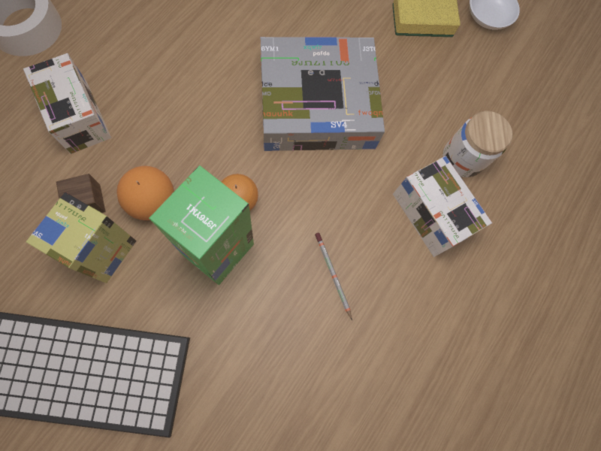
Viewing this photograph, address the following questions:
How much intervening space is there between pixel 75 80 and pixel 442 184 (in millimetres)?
556

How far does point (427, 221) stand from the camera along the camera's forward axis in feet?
2.130

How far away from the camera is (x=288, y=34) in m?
0.779

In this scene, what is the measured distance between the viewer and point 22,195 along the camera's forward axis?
66.7 cm

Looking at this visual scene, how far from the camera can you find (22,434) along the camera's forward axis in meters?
0.581

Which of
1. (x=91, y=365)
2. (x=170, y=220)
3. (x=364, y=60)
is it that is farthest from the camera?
(x=364, y=60)

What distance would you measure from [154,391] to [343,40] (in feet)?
1.960

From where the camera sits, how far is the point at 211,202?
1.574 ft

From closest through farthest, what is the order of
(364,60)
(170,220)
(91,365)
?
(170,220) → (91,365) → (364,60)

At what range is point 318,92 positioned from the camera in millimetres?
681

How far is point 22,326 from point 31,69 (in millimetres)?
369

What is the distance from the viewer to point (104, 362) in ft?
1.957

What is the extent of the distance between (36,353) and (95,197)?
225 millimetres

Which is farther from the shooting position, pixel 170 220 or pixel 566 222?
pixel 566 222

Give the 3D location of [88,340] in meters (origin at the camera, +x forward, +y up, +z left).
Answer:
(0.602, -0.158, 0.291)

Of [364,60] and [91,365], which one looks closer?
[91,365]

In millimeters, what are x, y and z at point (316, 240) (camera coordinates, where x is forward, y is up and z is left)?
(681, -24, -25)

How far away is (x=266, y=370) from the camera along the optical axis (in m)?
0.624

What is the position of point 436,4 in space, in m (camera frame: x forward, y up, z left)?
(0.780, 0.392, -0.240)

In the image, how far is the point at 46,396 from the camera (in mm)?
580

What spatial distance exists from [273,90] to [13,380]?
54.3 cm

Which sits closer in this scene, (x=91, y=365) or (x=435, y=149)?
(x=91, y=365)

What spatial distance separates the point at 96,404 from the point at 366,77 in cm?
61.3
